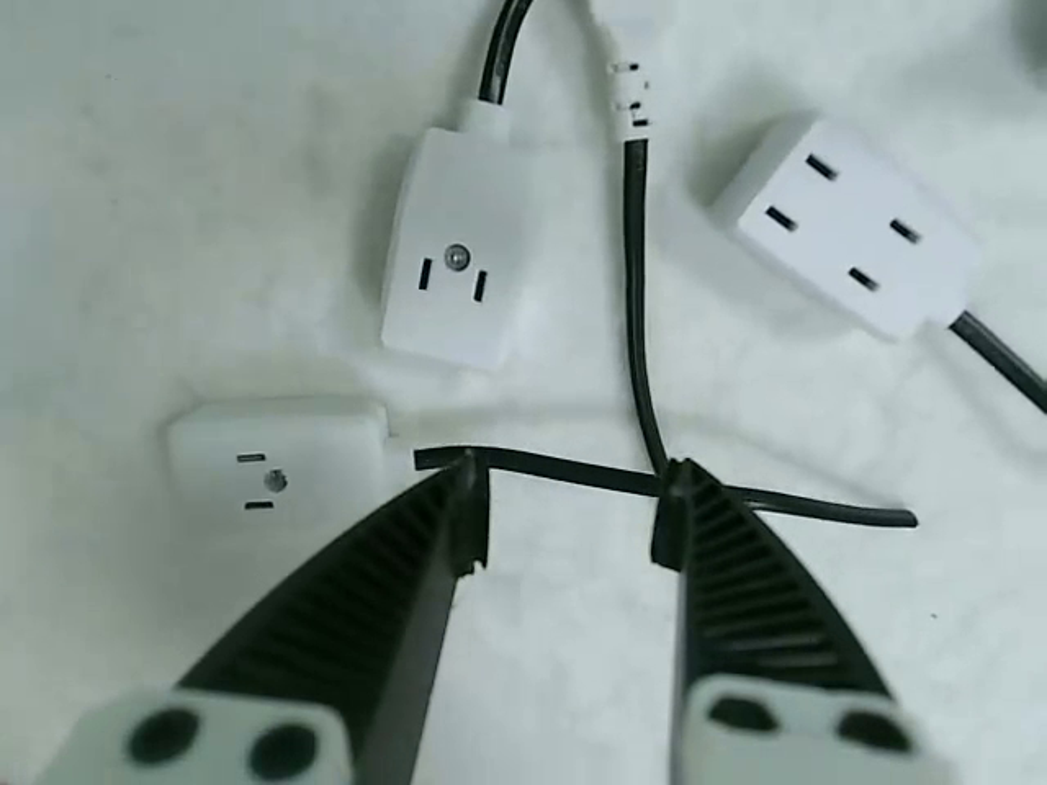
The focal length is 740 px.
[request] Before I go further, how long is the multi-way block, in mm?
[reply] about 57 millimeters
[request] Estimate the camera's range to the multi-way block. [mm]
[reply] about 152 millimeters
